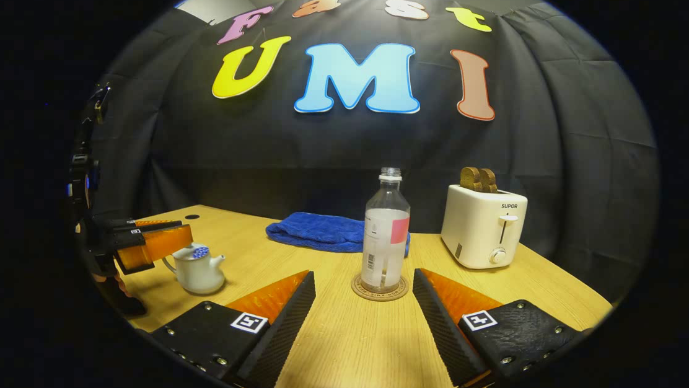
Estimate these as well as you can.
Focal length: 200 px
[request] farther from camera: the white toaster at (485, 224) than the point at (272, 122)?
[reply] no
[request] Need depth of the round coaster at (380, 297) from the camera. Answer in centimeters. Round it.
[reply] About 24 cm.
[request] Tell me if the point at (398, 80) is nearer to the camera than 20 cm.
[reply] no
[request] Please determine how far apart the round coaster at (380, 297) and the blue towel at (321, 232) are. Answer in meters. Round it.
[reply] Somewhere around 0.23 m.
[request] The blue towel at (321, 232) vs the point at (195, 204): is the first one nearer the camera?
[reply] yes
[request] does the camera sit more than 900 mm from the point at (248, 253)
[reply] no
